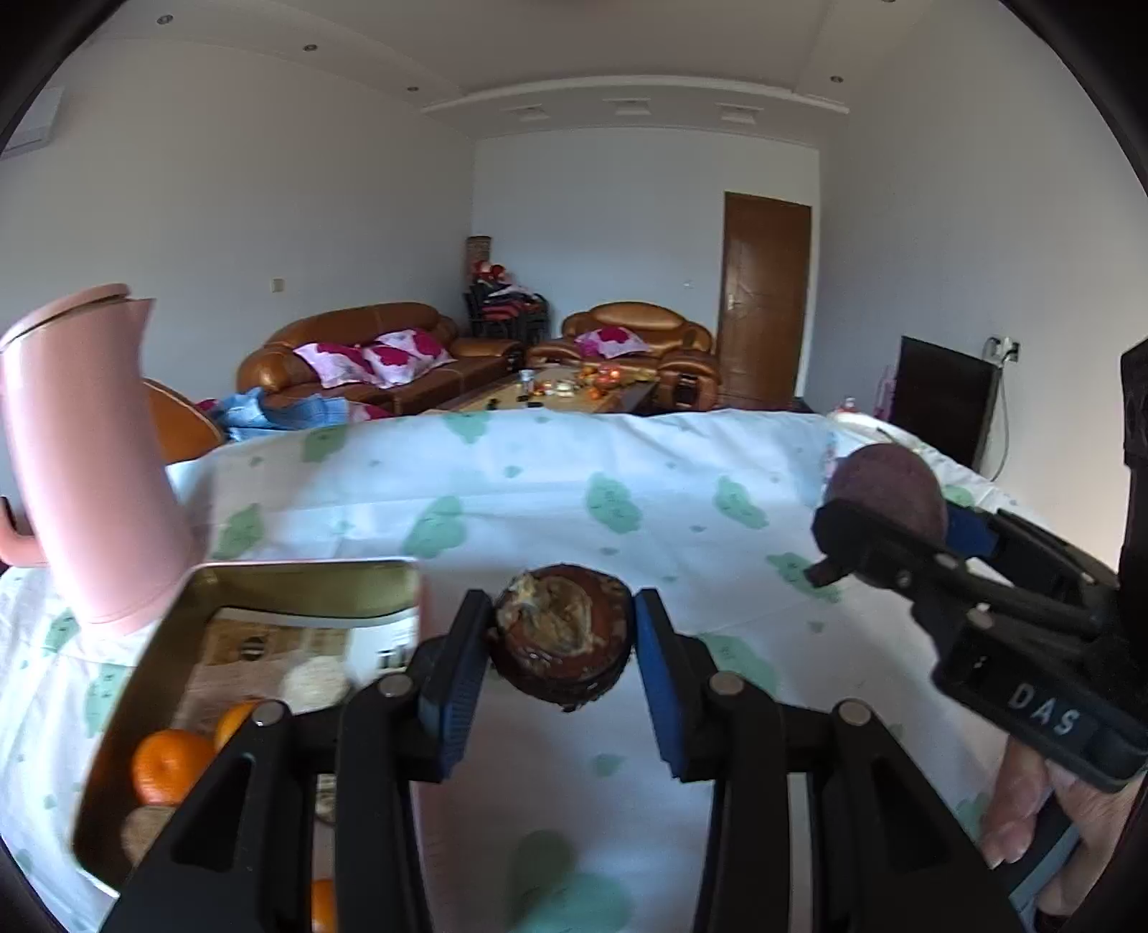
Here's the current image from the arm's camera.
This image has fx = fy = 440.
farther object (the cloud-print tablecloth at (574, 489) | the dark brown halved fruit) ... the cloud-print tablecloth
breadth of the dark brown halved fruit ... 37 mm
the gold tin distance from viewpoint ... 197 mm
